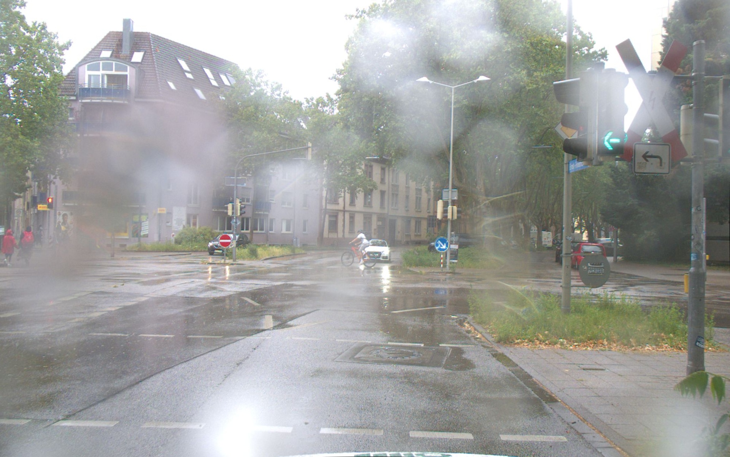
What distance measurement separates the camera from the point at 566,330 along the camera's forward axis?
29.7 ft

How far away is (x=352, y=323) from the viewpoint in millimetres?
10200

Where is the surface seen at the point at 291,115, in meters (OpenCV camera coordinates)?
(-7.06, -9.24, 54.30)

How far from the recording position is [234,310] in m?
29.1

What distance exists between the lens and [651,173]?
6.50 metres

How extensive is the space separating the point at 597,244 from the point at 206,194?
53.3 m

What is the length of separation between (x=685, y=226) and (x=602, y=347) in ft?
127

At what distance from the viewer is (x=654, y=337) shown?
350 inches

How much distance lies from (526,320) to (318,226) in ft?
207

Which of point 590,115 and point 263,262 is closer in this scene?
point 590,115

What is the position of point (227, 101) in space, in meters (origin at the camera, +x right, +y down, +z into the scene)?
(-12.90, -10.56, 55.07)

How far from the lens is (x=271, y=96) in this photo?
179ft

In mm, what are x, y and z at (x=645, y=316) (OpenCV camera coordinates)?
(4578, 1456, 10245)

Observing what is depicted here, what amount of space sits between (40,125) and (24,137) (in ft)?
8.54

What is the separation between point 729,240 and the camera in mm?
43034

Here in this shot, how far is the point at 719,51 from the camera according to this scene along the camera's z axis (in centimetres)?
629

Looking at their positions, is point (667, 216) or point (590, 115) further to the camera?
point (667, 216)

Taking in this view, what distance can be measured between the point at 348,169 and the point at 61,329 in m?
54.8

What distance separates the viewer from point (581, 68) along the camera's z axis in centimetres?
670

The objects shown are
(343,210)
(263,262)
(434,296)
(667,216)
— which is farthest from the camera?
(343,210)

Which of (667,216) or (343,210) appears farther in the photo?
(343,210)

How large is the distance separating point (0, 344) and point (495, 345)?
6.54m

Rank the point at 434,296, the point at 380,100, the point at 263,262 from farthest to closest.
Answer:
1. the point at 380,100
2. the point at 263,262
3. the point at 434,296
